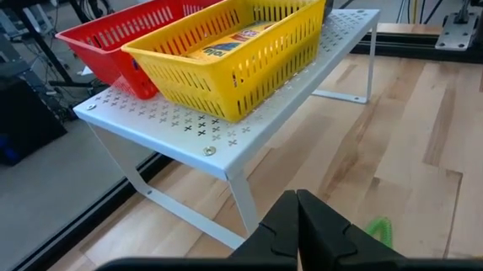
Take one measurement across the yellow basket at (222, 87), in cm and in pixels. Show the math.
True span ≈ 15.8 cm
Opposite edges: (160, 91), (322, 20)
Span in the image = √((322 - 160)² + (91 - 20)²) = 177 px
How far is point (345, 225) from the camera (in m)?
0.074
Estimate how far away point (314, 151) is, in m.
0.376
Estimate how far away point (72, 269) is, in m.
0.298
